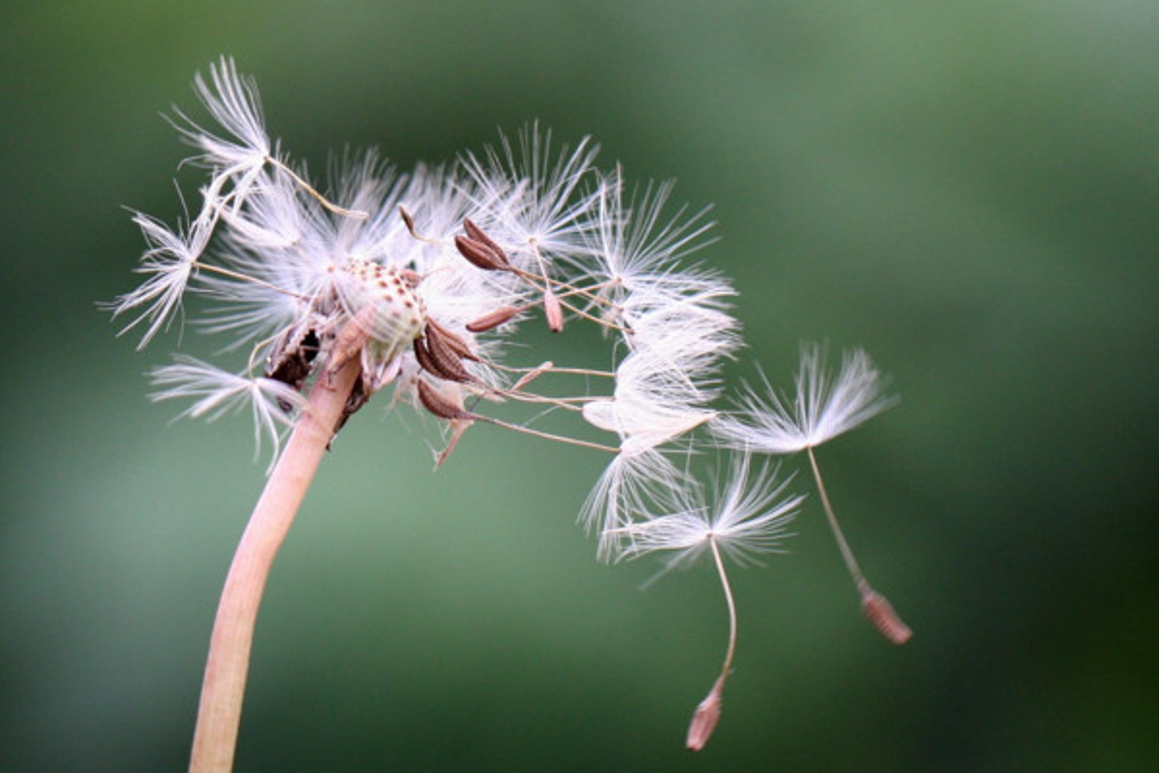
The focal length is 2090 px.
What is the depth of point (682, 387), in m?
0.112
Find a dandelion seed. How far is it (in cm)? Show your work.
Location: (717, 538)
Edge pixels: (686, 743), (736, 457)
Apparent size = sqrt((736 - 686)**2 + (743 - 457)**2) = 290 px
True size ~ 1.6 cm
Distance from the camera = focal length * true size / apparent size = 2090 * 1.6 / 290 = 11.5 cm
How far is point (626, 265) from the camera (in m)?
0.123
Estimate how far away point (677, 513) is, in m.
0.110
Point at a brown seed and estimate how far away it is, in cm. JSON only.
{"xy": [706, 717], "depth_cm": 9.8}
